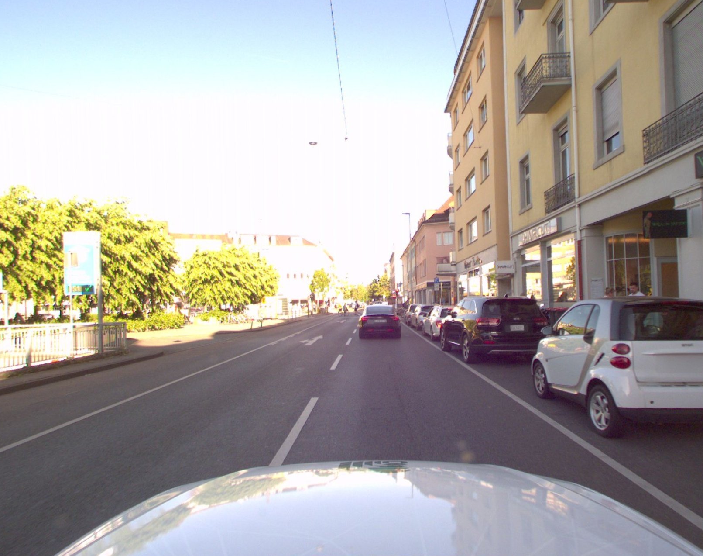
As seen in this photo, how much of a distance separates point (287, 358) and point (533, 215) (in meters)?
12.0

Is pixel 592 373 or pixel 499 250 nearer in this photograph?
pixel 592 373

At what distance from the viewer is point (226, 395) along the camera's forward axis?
7.28 m

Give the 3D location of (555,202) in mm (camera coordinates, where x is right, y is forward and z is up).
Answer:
(7415, 15243, 2683)

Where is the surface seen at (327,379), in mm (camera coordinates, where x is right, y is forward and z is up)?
(-472, 8516, -2045)

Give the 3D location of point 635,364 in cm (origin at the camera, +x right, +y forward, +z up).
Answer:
(305, 439, -92)

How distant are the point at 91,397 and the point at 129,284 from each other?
19417mm

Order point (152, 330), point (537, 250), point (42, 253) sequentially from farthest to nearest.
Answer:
point (152, 330) → point (42, 253) → point (537, 250)

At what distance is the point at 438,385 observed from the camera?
24.9 feet

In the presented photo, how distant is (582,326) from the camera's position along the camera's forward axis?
487 cm

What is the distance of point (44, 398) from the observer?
790 cm

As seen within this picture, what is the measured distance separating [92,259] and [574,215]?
51.9ft

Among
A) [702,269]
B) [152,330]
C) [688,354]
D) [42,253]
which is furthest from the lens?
[152,330]

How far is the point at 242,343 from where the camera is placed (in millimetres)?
18862

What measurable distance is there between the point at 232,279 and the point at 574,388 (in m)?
33.1

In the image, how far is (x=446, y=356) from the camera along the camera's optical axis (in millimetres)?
11755

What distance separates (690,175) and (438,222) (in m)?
43.5

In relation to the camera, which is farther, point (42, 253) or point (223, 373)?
point (42, 253)

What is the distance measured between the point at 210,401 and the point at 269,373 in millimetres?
2479

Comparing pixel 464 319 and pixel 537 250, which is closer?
pixel 464 319

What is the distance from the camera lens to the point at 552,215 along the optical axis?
50.8 ft

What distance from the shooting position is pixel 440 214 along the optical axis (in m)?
53.6

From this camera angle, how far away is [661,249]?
1209cm
